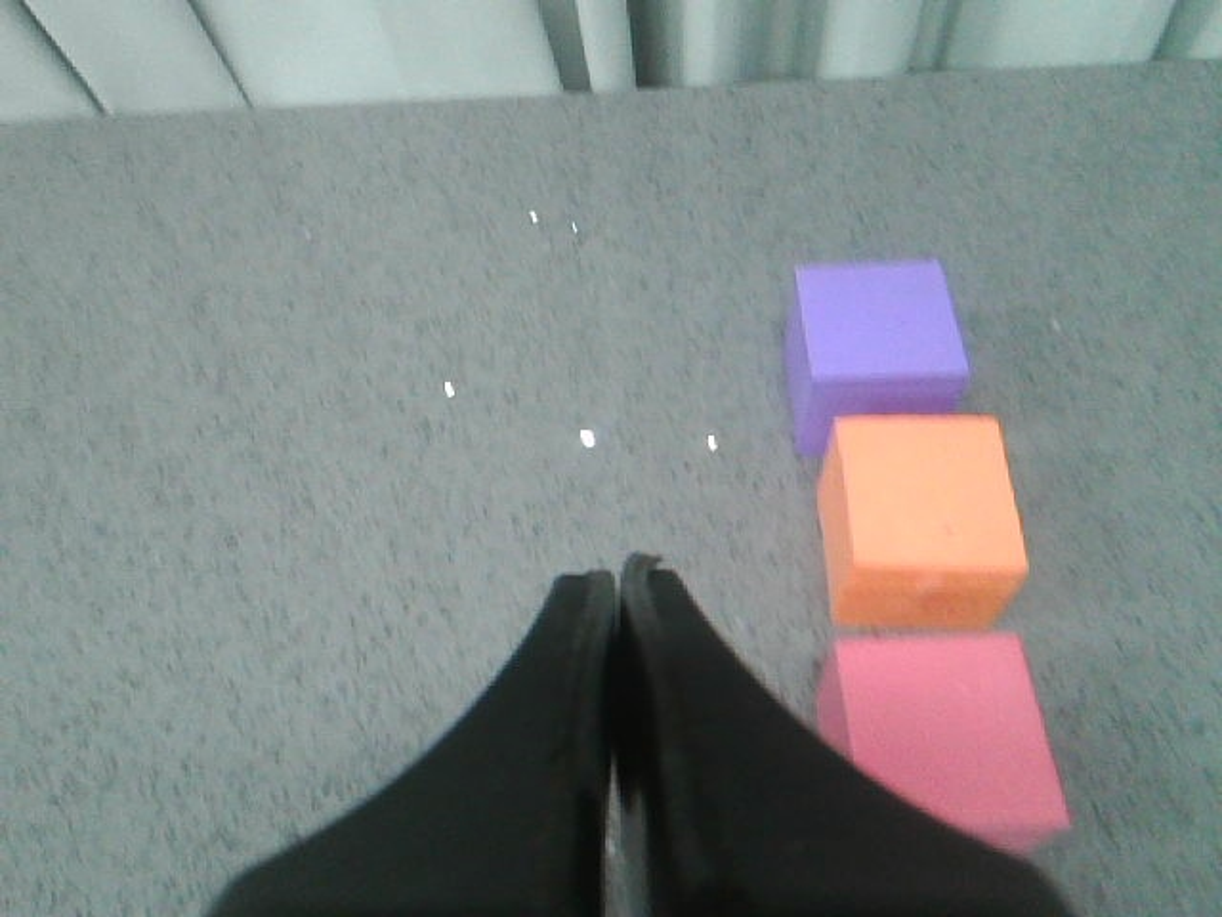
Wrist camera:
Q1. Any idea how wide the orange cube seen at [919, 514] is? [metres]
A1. roughly 0.07 metres

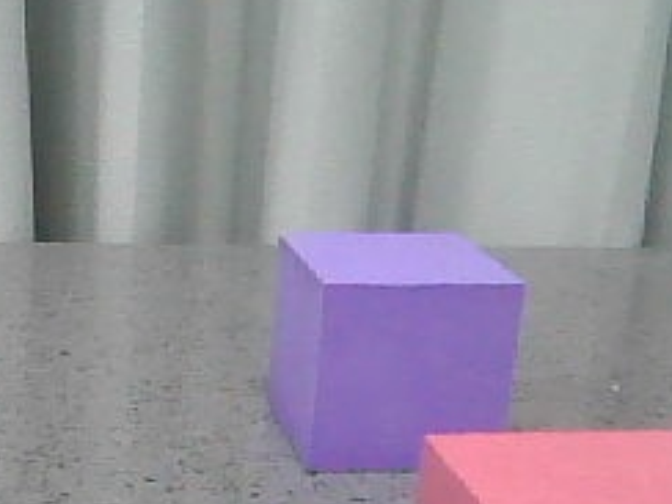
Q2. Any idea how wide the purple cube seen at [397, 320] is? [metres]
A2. roughly 0.08 metres

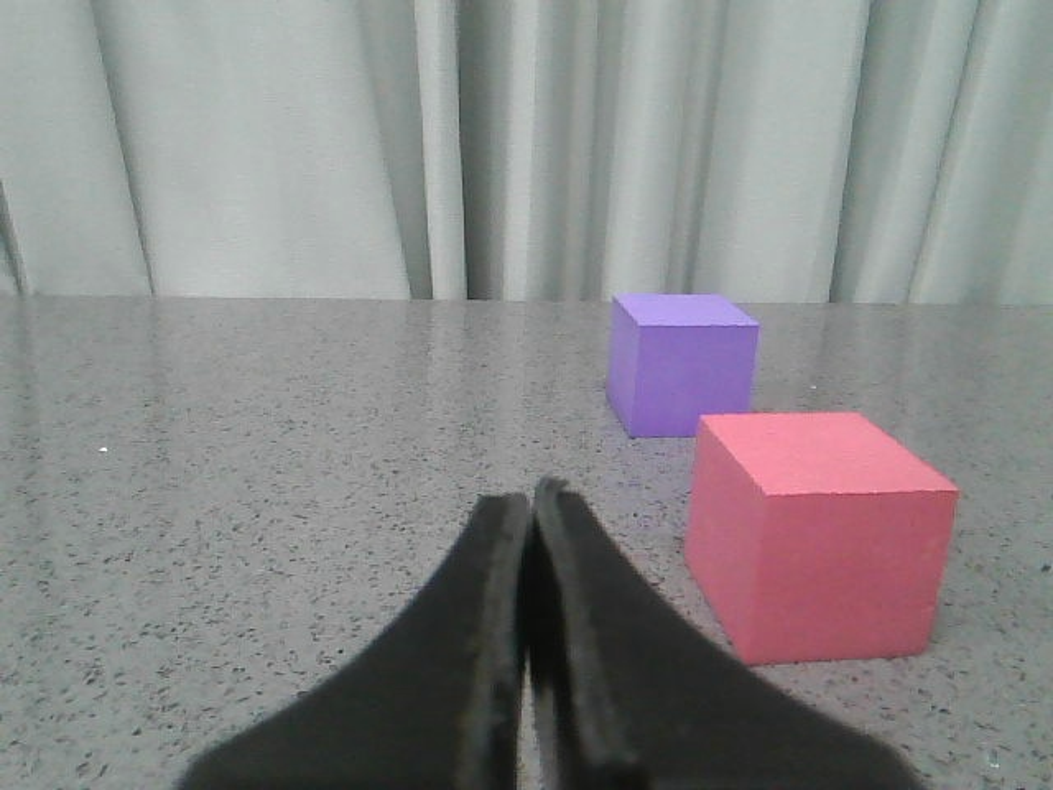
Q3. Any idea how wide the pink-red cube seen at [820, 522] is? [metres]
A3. roughly 0.09 metres

